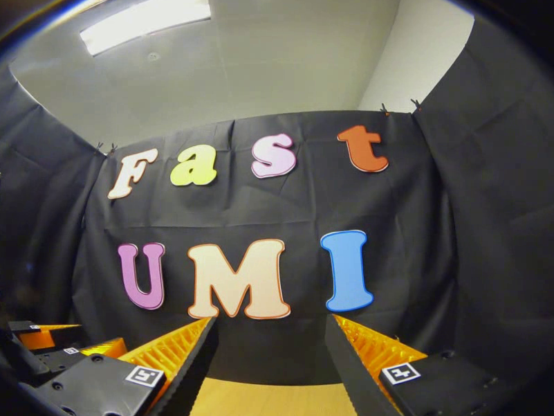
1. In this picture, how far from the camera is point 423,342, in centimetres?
52.2 cm, roughly.
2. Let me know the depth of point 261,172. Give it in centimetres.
Roughly 89.2 cm.
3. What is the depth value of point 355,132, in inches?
Somewhere near 36.3 in.
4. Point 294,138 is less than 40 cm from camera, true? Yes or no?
No
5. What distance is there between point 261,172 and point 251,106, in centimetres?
About 203.5 cm apart.
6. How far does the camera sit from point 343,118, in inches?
Roughly 38.5 in.
